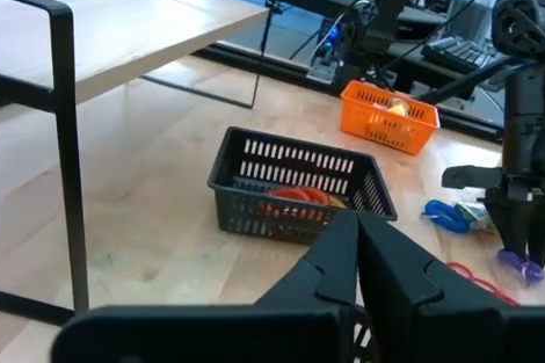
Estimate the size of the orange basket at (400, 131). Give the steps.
True size ≈ 14.2 cm
Opposite edges: (343, 103), (433, 133)
Size in the image = √((433 − 343)² + (133 − 103)²) = 95 px
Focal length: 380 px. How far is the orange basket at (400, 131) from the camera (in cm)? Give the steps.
Distance from the camera = focal length × true size ÷ size in the image = 380 × 14.2 ÷ 95 = 56.8 cm
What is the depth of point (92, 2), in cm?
30.5
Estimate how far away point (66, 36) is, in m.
0.149
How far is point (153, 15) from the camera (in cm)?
32.0
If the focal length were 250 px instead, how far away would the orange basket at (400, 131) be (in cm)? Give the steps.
Distance from the camera = focal length × true size ÷ size in the image = 250 × 14.2 ÷ 95 = 37.4 cm
